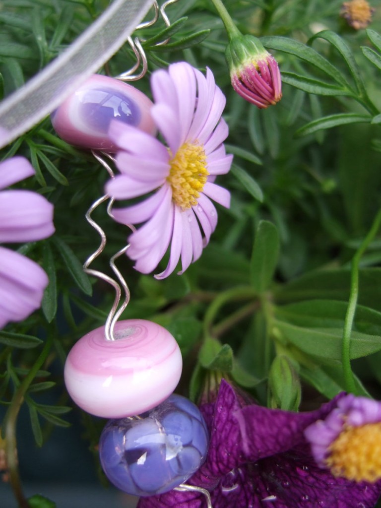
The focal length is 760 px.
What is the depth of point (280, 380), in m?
0.10
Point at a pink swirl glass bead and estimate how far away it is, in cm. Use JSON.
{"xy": [123, 368], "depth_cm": 8.6}
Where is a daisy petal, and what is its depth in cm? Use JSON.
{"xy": [173, 246], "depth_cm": 9.2}
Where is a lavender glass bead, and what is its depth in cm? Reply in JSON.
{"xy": [155, 448], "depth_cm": 9.0}
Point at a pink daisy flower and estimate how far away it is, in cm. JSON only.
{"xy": [172, 170], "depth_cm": 9.1}
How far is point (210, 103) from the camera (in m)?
0.09
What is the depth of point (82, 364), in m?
0.09
